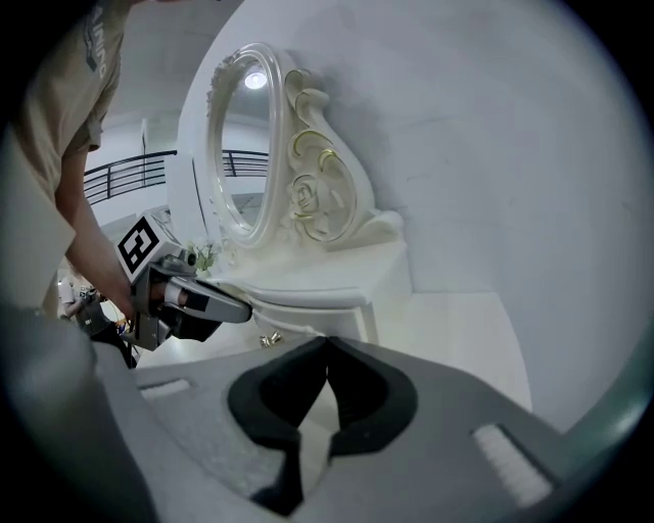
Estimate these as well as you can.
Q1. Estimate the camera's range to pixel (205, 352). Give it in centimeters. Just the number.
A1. 20.6

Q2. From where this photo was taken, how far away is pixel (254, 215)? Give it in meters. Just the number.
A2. 0.461

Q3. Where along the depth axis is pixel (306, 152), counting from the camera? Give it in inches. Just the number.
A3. 8.5

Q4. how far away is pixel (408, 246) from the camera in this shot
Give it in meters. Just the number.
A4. 0.203

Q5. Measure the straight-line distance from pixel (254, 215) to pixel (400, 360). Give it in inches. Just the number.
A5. 20.5

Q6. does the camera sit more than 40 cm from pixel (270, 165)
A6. Nope

